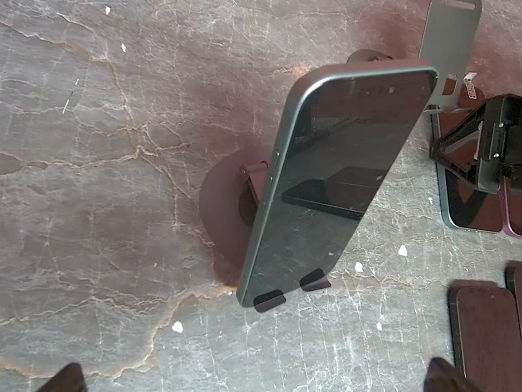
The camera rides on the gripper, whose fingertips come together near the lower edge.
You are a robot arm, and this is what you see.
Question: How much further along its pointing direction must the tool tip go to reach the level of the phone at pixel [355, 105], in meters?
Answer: 0.063 meters

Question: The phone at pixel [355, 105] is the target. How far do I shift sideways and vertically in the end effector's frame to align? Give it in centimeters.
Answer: right by 3.8 centimeters, up by 5.5 centimeters

